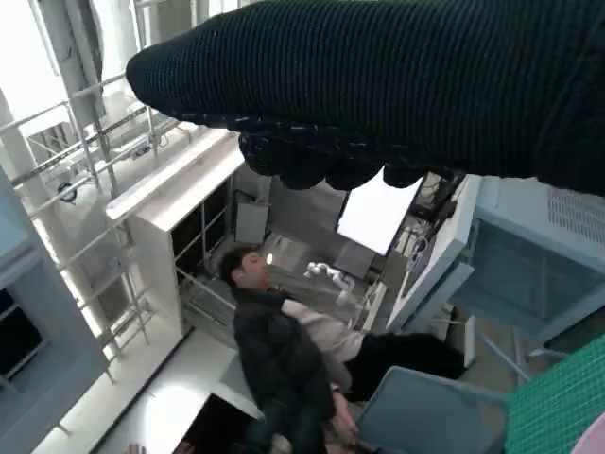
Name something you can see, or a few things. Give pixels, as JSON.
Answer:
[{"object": "seated person", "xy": [285, 351]}]

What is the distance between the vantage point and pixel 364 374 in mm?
1218

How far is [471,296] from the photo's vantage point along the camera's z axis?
879 millimetres

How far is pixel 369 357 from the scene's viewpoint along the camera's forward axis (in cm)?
121.9
